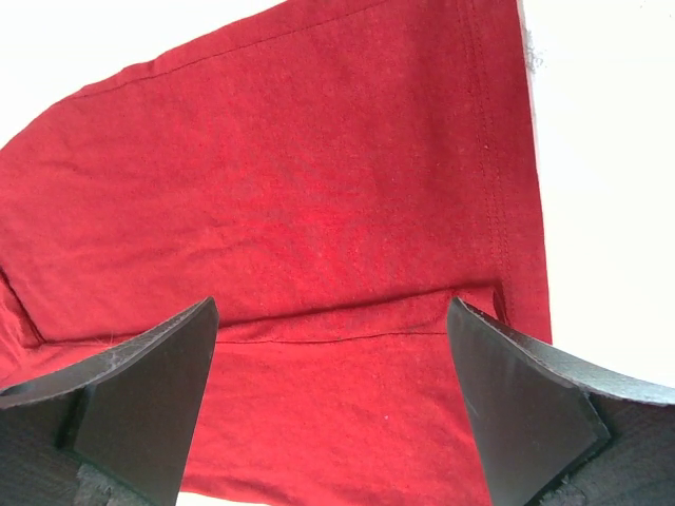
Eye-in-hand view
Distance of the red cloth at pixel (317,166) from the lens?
22.8cm
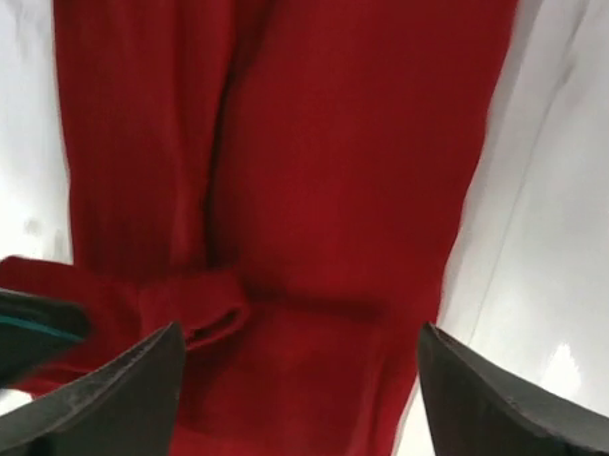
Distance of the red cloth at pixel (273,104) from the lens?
19.2cm
